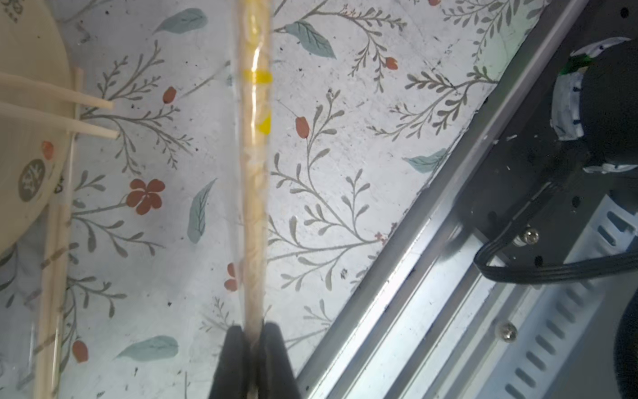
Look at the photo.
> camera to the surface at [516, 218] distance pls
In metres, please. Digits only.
0.194
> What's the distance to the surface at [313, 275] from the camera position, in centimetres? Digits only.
17.2
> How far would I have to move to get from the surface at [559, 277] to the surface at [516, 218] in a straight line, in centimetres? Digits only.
3.4
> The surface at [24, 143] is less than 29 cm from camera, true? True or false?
true
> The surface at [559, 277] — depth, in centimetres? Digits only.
19.3
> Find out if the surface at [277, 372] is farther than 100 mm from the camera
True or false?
false
